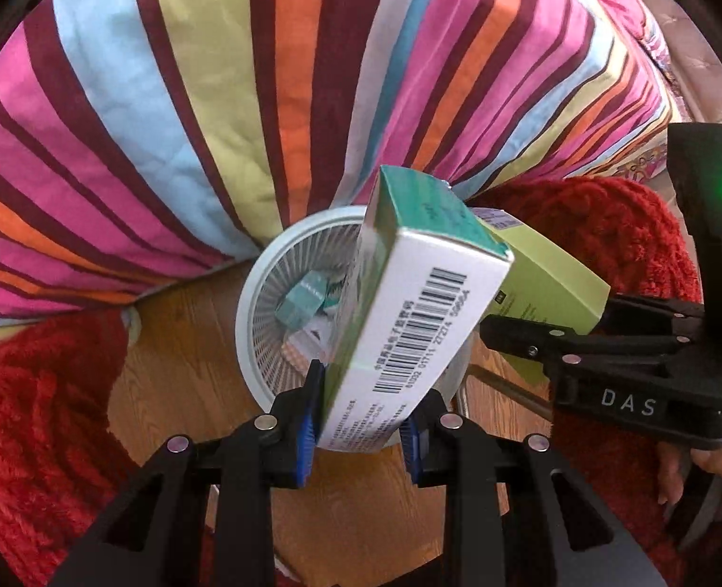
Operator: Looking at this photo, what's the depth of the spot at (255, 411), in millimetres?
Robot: The camera is separated from the spot at (255, 411) by 463 mm.
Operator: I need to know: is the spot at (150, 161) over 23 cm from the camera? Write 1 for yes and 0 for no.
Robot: 0
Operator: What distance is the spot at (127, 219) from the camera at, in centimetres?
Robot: Looking through the camera, the spot at (127, 219) is about 13.0 cm away.
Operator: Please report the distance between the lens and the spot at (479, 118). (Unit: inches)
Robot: Looking through the camera, the spot at (479, 118) is about 6.6 in away.
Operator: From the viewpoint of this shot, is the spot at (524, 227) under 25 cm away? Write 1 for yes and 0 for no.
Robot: 1
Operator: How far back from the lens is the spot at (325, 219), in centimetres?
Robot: Relative to the camera, the spot at (325, 219) sits at a depth of 27.5 cm.
